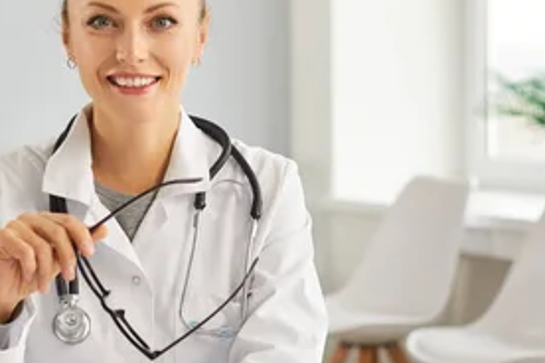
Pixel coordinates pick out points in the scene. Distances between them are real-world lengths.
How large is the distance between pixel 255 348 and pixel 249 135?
3080 millimetres

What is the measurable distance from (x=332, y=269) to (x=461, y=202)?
2.64 ft

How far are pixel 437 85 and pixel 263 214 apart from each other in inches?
120

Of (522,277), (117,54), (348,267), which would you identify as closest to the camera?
(117,54)

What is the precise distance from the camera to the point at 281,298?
6.29 feet

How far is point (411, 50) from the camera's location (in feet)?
16.1

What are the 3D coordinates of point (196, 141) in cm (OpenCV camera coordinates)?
(-10, -5, 202)

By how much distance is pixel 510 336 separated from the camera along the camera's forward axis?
3843 mm

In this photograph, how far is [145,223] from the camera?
77.8 inches

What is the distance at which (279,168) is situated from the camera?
6.74 feet

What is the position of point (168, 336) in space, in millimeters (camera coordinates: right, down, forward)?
(-128, 191, 1944)

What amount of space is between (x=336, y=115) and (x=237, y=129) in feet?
1.11

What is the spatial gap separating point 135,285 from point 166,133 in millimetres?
208

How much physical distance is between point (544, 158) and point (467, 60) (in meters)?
0.45

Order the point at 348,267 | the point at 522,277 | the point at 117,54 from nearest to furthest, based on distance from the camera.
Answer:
the point at 117,54
the point at 522,277
the point at 348,267

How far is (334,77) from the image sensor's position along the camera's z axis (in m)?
4.80

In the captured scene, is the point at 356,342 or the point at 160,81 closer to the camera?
the point at 160,81

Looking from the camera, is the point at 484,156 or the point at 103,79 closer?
the point at 103,79

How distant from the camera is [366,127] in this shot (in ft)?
16.0

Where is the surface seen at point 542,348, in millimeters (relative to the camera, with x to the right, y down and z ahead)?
(623, 386, 3679)

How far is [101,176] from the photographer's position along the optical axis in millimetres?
2014

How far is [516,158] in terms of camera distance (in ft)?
15.9
